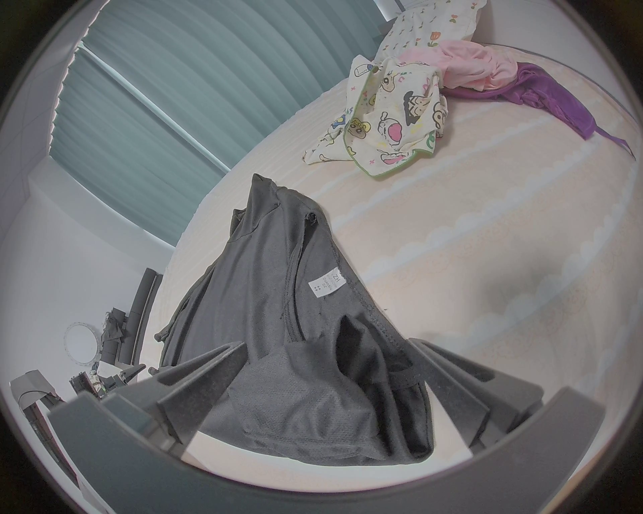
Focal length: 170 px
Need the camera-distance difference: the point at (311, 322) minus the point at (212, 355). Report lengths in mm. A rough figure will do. 92 mm
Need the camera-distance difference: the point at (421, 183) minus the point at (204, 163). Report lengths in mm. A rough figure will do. -1165 mm
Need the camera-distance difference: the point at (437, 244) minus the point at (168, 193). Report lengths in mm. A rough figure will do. -1329 mm
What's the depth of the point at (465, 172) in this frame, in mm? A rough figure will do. 134 mm
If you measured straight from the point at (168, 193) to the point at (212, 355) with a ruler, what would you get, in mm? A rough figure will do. 2260 mm
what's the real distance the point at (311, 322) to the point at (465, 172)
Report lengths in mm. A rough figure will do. 215 mm
